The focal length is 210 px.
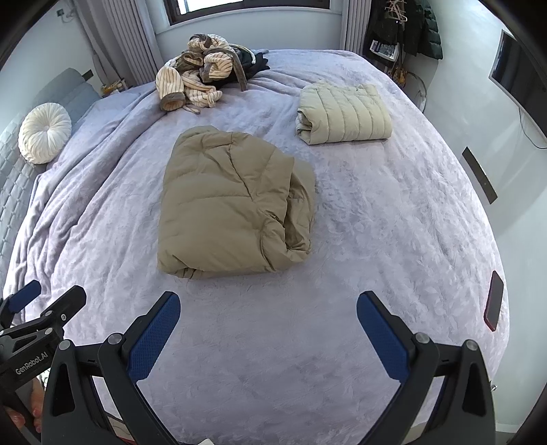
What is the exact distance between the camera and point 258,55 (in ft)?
2.71

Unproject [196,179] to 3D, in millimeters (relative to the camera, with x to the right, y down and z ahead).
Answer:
(-129, -97, 357)

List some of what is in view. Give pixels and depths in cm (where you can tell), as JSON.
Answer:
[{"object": "red phone", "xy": [494, 301]}, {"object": "folded quilted jacket", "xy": [345, 113], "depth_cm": 47.2}]

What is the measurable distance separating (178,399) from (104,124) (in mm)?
1205

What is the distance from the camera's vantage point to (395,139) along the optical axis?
53.5 centimetres

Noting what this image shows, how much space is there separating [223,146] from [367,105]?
43.7 centimetres

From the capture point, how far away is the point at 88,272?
434mm

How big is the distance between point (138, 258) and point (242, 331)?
0.31 m

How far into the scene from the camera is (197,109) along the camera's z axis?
692 millimetres

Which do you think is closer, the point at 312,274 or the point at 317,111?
the point at 312,274

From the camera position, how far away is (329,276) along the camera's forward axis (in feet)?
1.26

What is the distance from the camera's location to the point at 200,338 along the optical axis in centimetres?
34.9

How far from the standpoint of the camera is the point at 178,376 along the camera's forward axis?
310mm

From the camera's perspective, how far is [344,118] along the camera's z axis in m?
0.48

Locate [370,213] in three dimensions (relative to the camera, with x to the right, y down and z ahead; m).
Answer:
(0.232, -0.045, 0.436)

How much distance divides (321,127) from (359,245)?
31.4 cm

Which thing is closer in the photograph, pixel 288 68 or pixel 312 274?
pixel 312 274

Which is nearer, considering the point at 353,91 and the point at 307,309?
the point at 307,309
